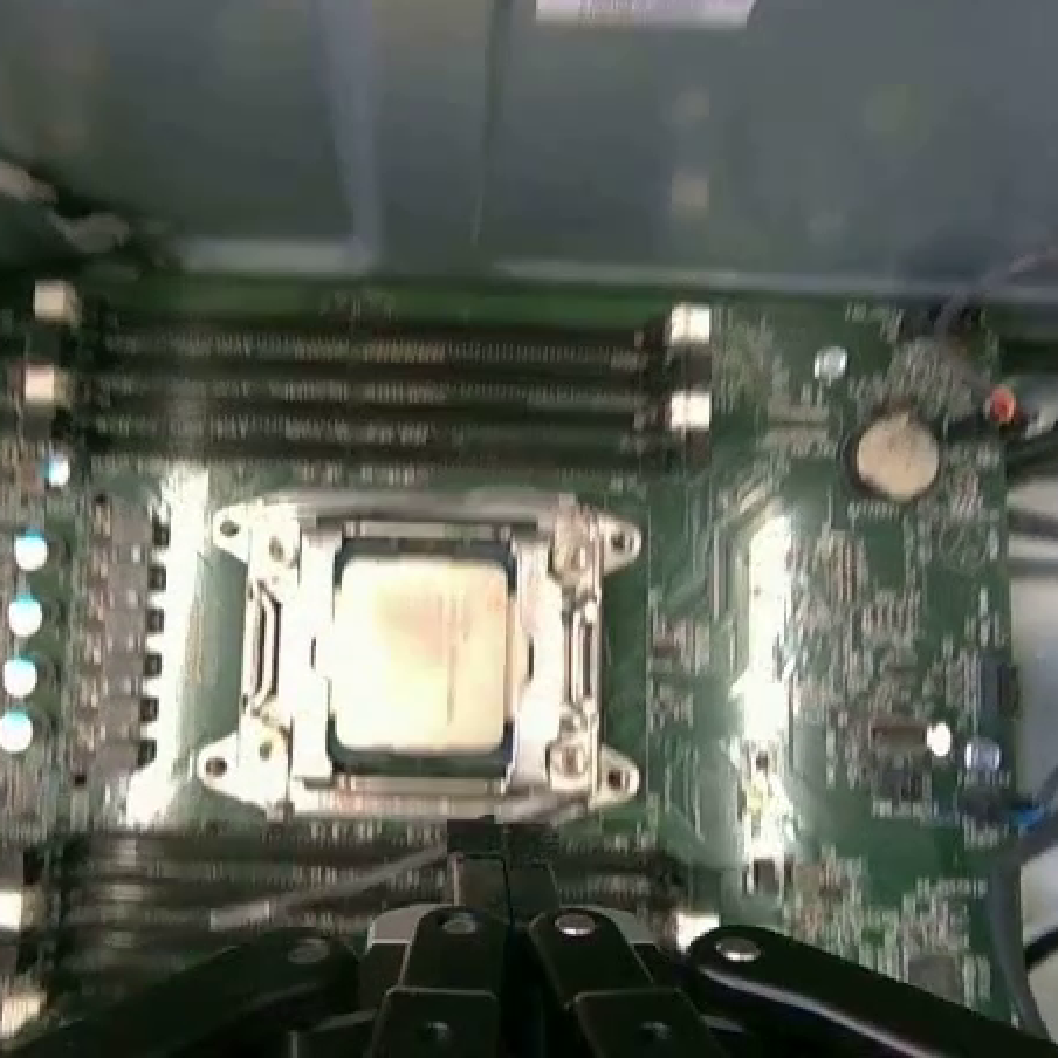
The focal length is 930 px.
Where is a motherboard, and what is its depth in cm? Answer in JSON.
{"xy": [136, 602], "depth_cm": 21.8}
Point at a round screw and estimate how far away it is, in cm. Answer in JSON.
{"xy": [740, 951], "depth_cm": 11.0}
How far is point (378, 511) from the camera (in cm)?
22.4
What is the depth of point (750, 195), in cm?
18.6
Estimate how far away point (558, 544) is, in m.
0.222
